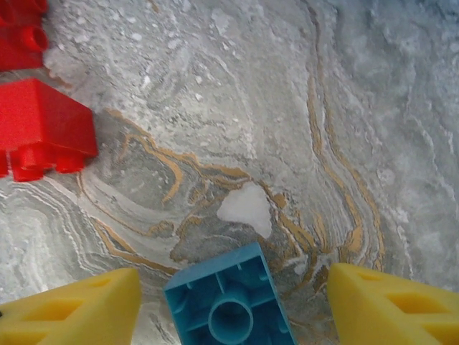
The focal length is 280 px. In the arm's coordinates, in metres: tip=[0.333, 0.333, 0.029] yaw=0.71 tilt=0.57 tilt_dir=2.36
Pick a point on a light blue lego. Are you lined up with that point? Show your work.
Light blue lego: at (214, 318)
Spot straight below the gripper: (233, 279)
Error right in the picture ≈ -0.006 m
Error up in the picture ≈ -0.010 m
Picture right, in the arm's axes = (cos(yaw), sin(yaw)) = (cos(0.71), sin(0.71)) = (0.758, 0.652)
Picture up, in the arm's axes = (-sin(yaw), cos(yaw)) = (-0.652, 0.758)
Move = error right × picture right + error up × picture up = -0.006 × (0.758, 0.652) + (-0.010) × (-0.652, 0.758) = (0.002, -0.011) m
Goal = tip + move = (0.333, 0.333) + (0.002, -0.011) = (0.335, 0.322) m
Distance to move = √(0.002² + (-0.011)²) = 0.011 m
Lined up (within 0.02 m)? 0.011 < 0.02, so yes
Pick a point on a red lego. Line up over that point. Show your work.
Red lego: at (46, 129)
Spot straight below the gripper: (233, 279)
Error right in the picture ≈ -0.053 m
Error up in the picture ≈ 0.048 m
Picture right, in the arm's axes = (cos(yaw), sin(yaw)) = (cos(0.71), sin(0.71)) = (0.758, 0.652)
Picture up, in the arm's axes = (-sin(yaw), cos(yaw)) = (-0.652, 0.758)
Move = error right × picture right + error up × picture up = -0.053 × (0.758, 0.652) + 0.048 × (-0.652, 0.758) = (-0.071, 0.002) m
Goal = tip + move = (0.333, 0.333) + (-0.071, 0.002) = (0.262, 0.335) m
Distance to move = √((-0.071)² + 0.002²) = 0.071 m
Already lined up (within 0.02 m)? 0.071 ≥ 0.02, so no
